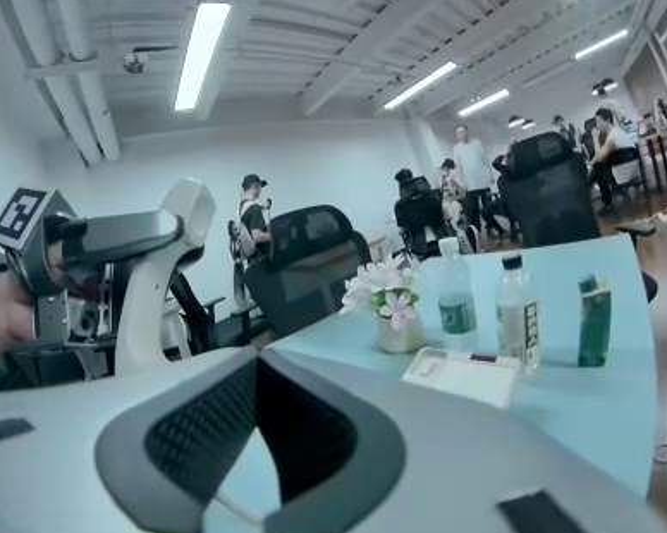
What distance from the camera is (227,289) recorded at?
2804 mm

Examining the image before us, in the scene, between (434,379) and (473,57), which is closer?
(434,379)

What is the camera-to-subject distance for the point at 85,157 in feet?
5.889

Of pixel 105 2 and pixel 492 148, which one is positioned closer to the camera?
pixel 105 2

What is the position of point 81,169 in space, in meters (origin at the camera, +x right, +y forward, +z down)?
(-2.682, 1.824, -0.960)

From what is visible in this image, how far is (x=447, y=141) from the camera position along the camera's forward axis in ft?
15.979

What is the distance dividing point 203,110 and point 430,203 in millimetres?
2691

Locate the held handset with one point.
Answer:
[28, 226]

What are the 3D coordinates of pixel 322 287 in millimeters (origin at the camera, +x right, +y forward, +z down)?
(-38, 937, 76)

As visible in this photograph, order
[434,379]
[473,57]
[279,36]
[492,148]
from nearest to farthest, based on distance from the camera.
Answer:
1. [434,379]
2. [279,36]
3. [473,57]
4. [492,148]

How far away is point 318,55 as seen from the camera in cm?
247.9

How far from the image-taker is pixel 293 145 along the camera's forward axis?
10.646ft

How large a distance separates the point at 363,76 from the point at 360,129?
0.847m

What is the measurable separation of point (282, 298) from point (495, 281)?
65.2 centimetres

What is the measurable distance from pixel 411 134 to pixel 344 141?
5.650ft

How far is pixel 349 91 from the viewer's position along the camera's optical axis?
142.51 inches

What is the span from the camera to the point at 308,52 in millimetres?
2405

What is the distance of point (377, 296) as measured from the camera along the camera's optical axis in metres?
0.549
